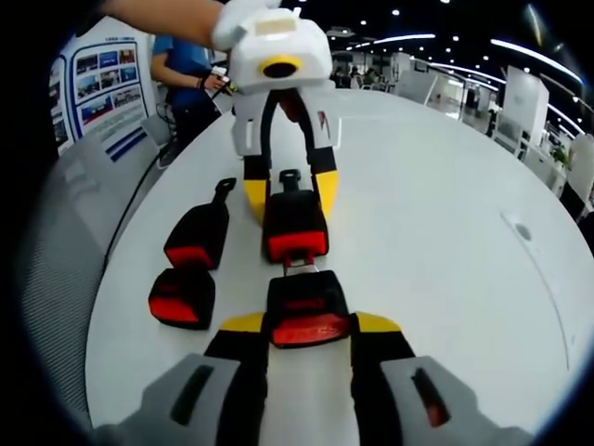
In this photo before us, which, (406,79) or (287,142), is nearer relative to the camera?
(287,142)

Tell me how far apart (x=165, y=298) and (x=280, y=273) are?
0.315 ft

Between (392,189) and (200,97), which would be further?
(200,97)

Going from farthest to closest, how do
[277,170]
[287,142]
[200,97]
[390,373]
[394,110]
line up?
[200,97] → [394,110] → [287,142] → [277,170] → [390,373]

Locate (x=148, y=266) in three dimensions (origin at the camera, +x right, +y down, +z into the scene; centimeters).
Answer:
(-17.6, 4.4, 16.7)

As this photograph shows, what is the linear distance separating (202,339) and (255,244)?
0.100 meters

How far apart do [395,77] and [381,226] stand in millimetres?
6412

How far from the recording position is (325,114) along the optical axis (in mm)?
150

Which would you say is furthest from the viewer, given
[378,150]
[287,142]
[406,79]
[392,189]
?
[406,79]

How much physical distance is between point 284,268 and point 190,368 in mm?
109

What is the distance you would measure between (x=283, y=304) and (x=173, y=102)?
1.221 m

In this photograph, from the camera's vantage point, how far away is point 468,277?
133mm

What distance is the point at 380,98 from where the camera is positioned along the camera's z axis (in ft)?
2.869

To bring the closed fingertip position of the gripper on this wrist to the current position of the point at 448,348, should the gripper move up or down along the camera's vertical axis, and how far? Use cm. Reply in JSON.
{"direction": "down", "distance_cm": 2.9}

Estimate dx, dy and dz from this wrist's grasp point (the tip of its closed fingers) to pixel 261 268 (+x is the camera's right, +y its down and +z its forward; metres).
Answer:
(-0.041, -0.027, 0.037)

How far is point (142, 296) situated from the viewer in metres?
0.139

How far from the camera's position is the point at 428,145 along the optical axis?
356 millimetres

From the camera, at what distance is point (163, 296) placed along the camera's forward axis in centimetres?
11.1

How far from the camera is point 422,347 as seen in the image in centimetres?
10.1

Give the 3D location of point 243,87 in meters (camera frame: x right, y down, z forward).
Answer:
(-0.046, -0.107, 0.117)

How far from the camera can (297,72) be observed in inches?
4.29

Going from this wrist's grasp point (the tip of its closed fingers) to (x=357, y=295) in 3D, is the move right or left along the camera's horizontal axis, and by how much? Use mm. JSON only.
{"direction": "right", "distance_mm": 37}

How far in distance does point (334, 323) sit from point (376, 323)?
0.025 meters

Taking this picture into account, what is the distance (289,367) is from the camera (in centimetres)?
10.4

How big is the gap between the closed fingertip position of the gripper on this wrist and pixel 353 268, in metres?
0.056

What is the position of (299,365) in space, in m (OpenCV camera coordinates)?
(-0.003, 0.090, 0.105)

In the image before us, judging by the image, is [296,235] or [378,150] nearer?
[296,235]
